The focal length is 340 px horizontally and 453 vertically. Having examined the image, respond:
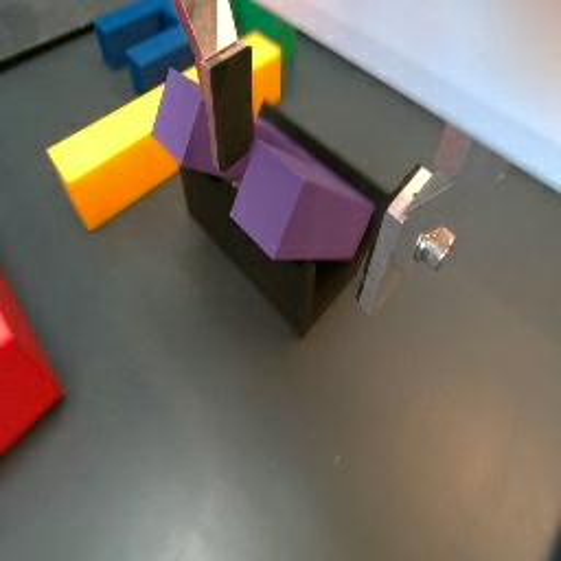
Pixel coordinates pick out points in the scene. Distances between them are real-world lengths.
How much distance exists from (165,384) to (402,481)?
137 millimetres

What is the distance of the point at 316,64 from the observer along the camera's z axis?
0.37 m

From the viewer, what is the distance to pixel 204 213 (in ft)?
0.79

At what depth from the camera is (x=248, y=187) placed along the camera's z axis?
160 millimetres

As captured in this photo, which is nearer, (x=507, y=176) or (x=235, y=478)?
(x=235, y=478)

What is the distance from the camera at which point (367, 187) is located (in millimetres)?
229

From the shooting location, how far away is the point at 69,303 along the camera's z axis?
0.746 feet

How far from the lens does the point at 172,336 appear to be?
21.7 cm

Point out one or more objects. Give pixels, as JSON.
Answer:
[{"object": "fixture", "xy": [275, 266]}]

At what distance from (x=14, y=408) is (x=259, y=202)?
0.486 feet

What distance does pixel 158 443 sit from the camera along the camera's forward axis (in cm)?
18.6

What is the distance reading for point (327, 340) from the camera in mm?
216

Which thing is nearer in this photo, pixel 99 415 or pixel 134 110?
pixel 99 415

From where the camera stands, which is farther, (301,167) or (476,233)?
(476,233)

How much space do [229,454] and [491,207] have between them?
0.24 meters

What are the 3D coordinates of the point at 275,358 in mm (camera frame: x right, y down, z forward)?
(1, 35, 210)

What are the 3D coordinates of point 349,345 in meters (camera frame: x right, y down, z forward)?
(0.047, 0.029, 0.214)

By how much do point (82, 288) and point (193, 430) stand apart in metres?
0.11
